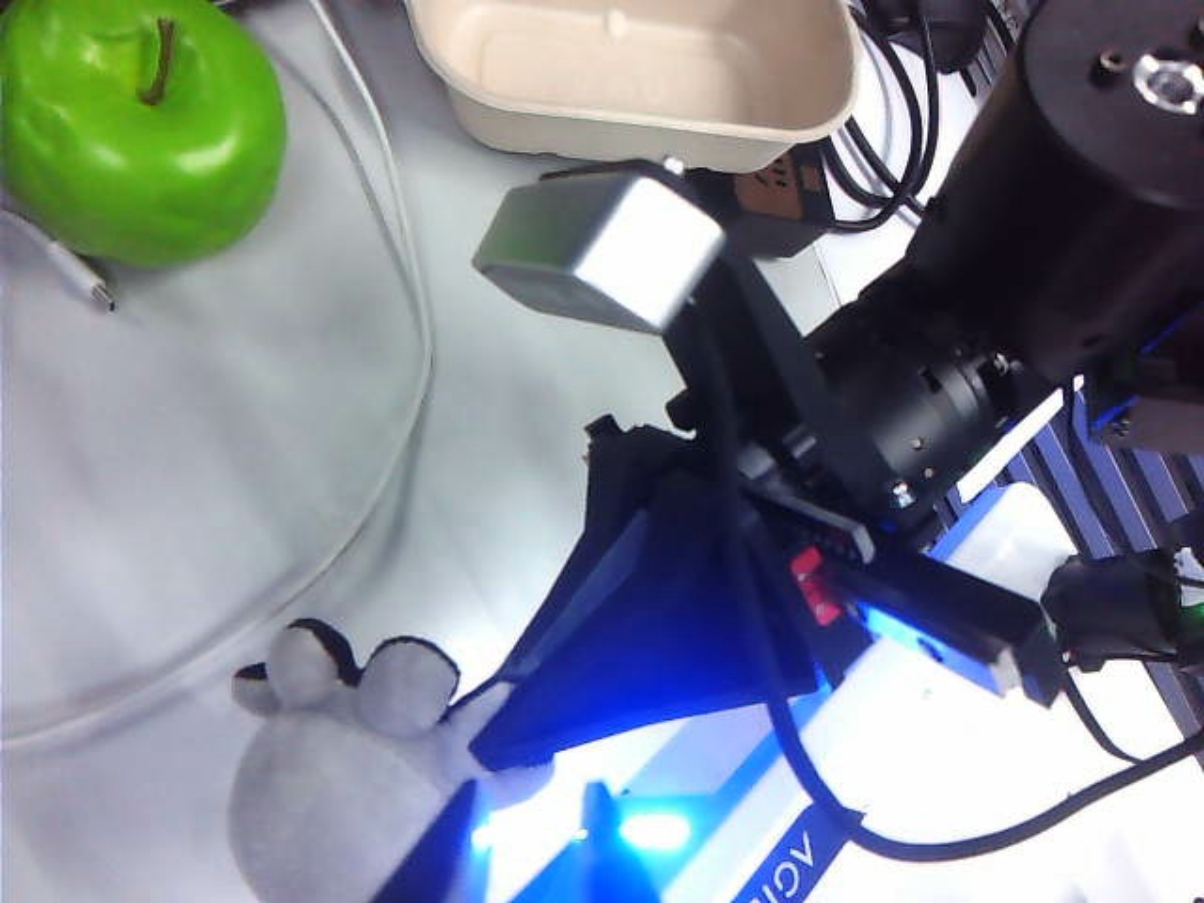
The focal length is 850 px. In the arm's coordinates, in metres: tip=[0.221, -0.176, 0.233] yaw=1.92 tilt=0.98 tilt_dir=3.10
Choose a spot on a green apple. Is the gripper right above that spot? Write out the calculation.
Green apple: at (140, 104)
Where the gripper would land: (317, 788)
Error right in the picture ≈ -0.068 m
Error up in the picture ≈ 0.174 m
Picture right, in the arm's axes = (cos(yaw), sin(yaw)) = (cos(1.92), sin(1.92)) = (-0.342, 0.940)
Picture up, in the arm's axes = (-sin(yaw), cos(yaw)) = (-0.940, -0.342)
Move = error right × picture right + error up × picture up = -0.068 × (-0.342, 0.940) + 0.174 × (-0.940, -0.342) = (-0.140, -0.123) m
Target = tip + move = (0.221, -0.176) + (-0.140, -0.123) = (0.081, -0.299) m
Distance to move = √((-0.140)² + (-0.123)²) = 0.186 m
Lined up (within 0.02 m)? 0.186 ≥ 0.02, so no
